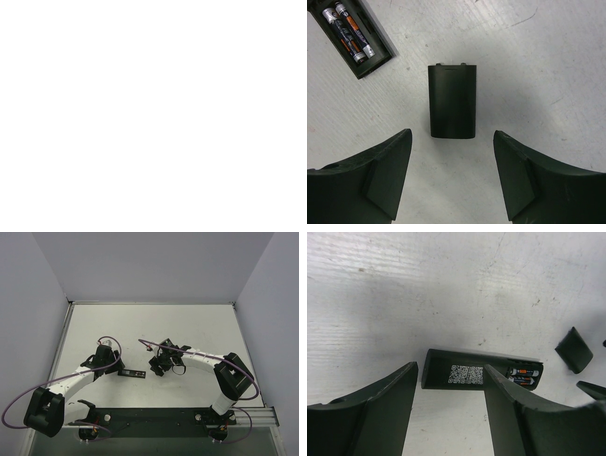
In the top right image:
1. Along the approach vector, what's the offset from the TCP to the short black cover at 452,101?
2.1 centimeters
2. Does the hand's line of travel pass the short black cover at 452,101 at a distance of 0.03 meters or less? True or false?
True
